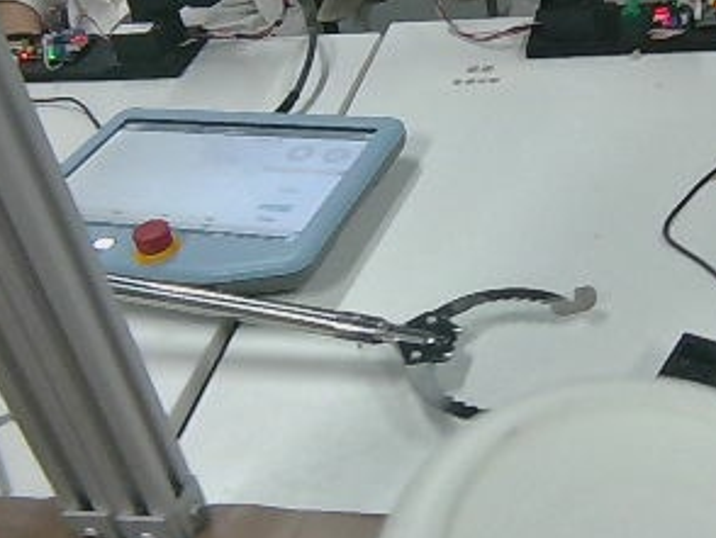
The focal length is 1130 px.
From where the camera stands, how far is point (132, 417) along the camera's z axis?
0.551 m

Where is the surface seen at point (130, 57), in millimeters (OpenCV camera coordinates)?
(-233, -220, 1206)

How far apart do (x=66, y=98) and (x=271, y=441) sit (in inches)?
22.65

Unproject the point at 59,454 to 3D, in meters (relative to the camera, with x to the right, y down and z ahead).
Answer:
(-0.142, 0.089, 0.580)

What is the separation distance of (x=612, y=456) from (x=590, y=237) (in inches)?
29.08

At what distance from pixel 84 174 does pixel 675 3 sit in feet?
1.873

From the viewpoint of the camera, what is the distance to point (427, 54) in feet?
3.701

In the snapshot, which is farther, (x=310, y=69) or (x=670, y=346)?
(x=310, y=69)

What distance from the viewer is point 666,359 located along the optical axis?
737 millimetres

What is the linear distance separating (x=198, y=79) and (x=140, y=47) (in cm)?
7.2

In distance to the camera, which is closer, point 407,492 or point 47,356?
point 407,492

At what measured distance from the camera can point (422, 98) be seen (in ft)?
3.496

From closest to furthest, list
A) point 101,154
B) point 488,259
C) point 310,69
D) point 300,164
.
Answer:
point 488,259, point 300,164, point 101,154, point 310,69

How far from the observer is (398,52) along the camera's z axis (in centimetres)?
114.4

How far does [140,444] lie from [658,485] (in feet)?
1.509

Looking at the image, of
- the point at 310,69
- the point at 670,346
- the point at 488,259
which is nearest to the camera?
the point at 670,346

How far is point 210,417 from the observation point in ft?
2.594

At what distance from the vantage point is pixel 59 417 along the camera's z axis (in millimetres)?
560

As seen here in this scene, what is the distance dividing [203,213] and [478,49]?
0.351 meters

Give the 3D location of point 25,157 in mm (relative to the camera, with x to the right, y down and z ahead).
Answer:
(-129, -44, 465)

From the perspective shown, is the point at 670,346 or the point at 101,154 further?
the point at 101,154

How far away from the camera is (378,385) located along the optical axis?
0.779m

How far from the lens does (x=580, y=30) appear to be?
1068 millimetres
